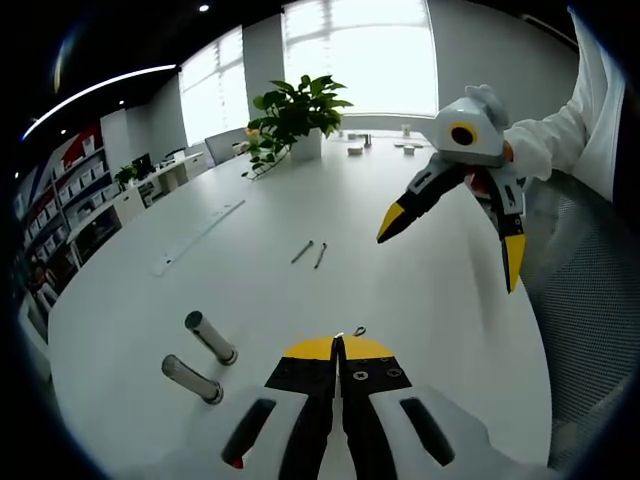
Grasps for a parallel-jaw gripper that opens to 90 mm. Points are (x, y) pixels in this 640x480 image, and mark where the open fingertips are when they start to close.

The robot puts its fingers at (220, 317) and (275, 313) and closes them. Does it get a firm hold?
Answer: No

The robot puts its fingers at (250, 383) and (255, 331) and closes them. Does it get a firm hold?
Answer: No

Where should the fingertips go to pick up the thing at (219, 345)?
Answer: [[196, 353], [225, 324]]

